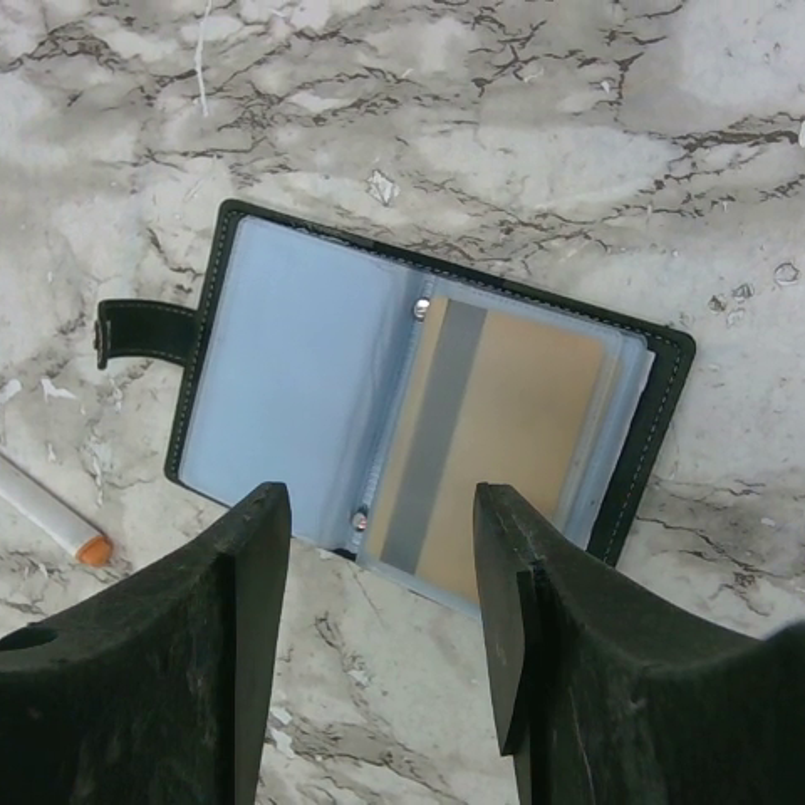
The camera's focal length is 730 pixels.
<question>how far is the small black bifold card holder @ (398, 378) off the gripper centerline, left or right? (in centimetres)</question>
<answer>Right by 0.2 centimetres.</answer>
<question>Robot self-check: advance 9 centimetres in gripper direction; still short of the small black bifold card holder @ (398, 378)?</question>
<answer>Nope.</answer>
